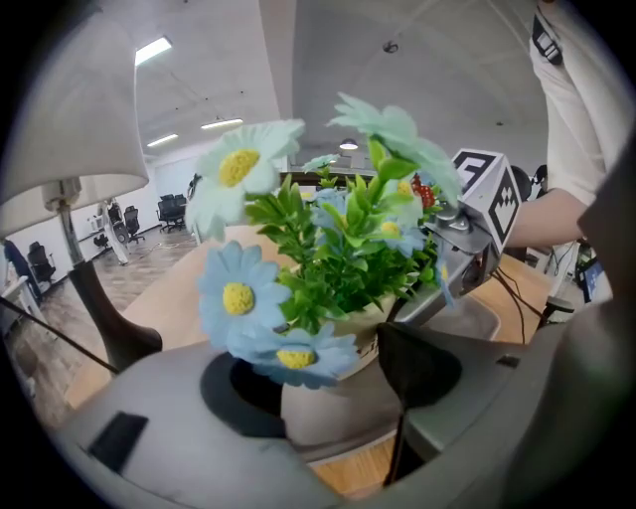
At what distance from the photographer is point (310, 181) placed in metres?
0.81

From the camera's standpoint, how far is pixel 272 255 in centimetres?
37.6

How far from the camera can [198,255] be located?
1.158 ft

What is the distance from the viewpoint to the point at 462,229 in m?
0.11

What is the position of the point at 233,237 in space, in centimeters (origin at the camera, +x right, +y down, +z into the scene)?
(-35.4, -5.3, 51.3)

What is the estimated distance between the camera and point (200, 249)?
39.6 centimetres

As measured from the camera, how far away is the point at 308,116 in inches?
132.18

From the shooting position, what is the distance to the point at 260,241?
0.47 meters

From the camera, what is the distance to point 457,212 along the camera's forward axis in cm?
11.9

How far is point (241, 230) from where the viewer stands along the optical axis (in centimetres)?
58.8

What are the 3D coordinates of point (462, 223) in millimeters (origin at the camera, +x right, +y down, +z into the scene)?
(132, -27, 115)
